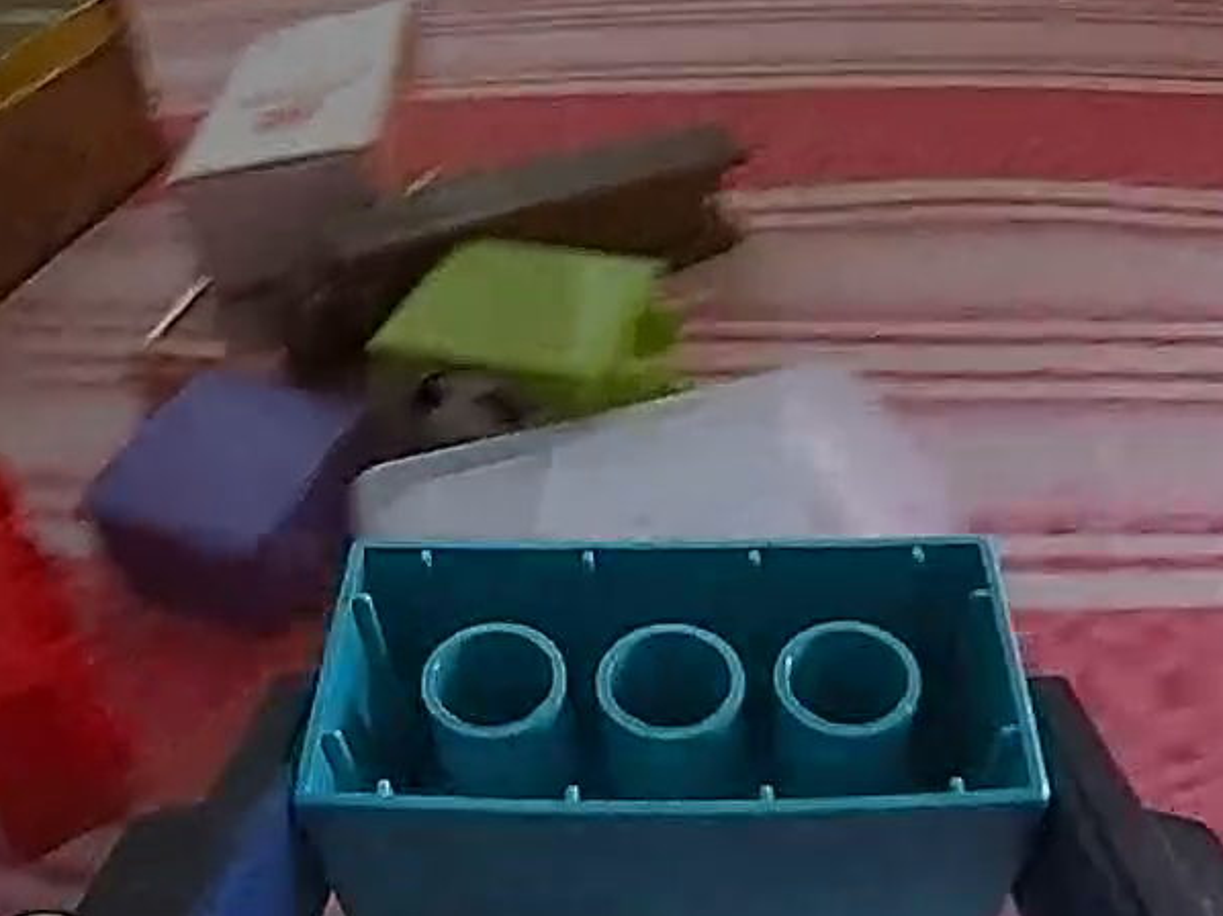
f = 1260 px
Carrying the purple block @ (223,510) to the lime green block @ (565,324) means a horizontal move to the right in the frame.
Carrying the lime green block @ (565,324) to the small white box @ (293,150) means a horizontal move to the left in the frame.
the on-screen vertical direction for getting the small white box @ (293,150) to the lime green block @ (565,324) is down
Vertical direction in the photo, the small white box @ (293,150) to the purple block @ (223,510): down.
